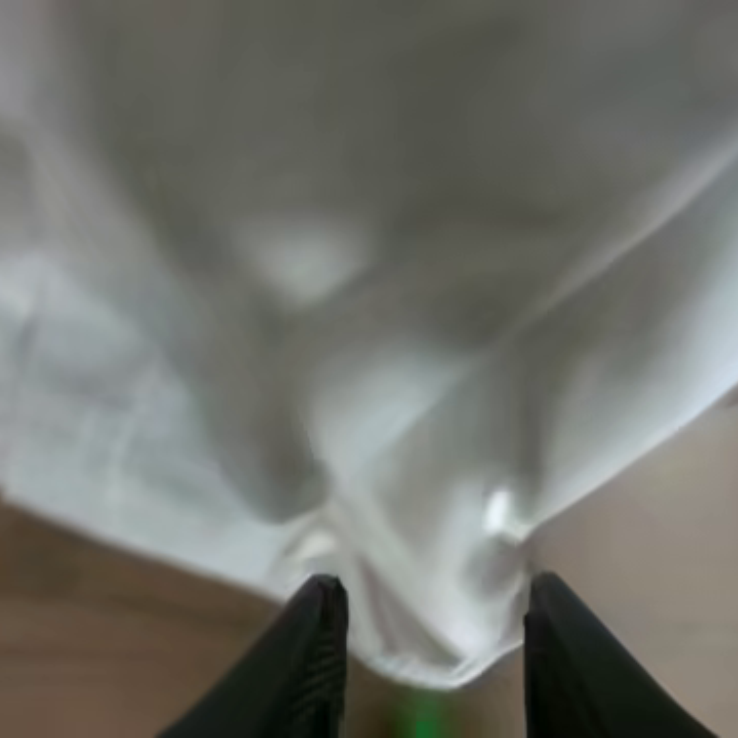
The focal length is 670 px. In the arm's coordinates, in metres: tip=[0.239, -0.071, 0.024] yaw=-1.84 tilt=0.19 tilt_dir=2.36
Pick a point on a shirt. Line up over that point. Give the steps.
Shirt: pixel (376, 306)
Going straight down, the gripper lands at: (435, 441)
Gap right in the image ≈ -0.011 m
Gap up in the image ≈ 0.028 m
Image right, in the arm's axes = (cos(yaw), sin(yaw)) = (cos(-1.84), sin(-1.84)) = (-0.266, -0.964)
Image up, in the arm's axes = (-sin(yaw), cos(yaw)) = (0.964, -0.266)
Move = gap right · image right + gap up · image up = -0.011 · (-0.266, -0.964) + 0.028 · (0.964, -0.266) = (0.030, 0.003) m
Goal = tip + move = (0.239, -0.071) + (0.030, 0.003) = (0.269, -0.068) m
Length of the move = √(0.030² + 0.003²) = 0.030 m
Lined up before the move (within 0.02 m)? 0.030 ≥ 0.02, so no
